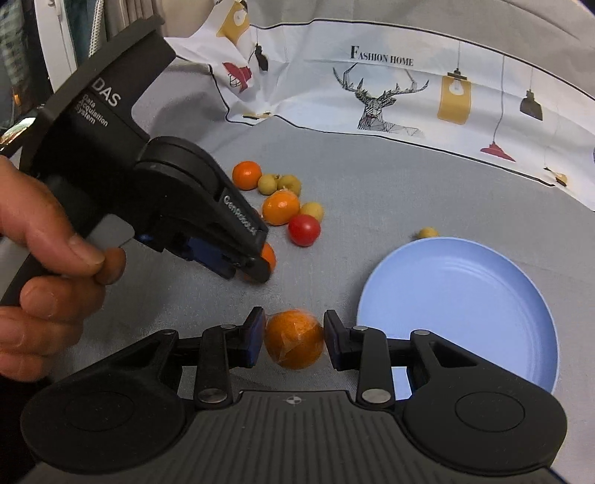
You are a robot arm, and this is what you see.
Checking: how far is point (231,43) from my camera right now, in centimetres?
41.4
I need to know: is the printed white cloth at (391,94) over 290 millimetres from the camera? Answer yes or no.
yes
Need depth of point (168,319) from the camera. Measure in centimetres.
22.7
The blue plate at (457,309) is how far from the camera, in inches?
8.6
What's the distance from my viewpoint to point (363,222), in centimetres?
30.4
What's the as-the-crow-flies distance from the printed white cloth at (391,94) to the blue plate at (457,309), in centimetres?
42.7
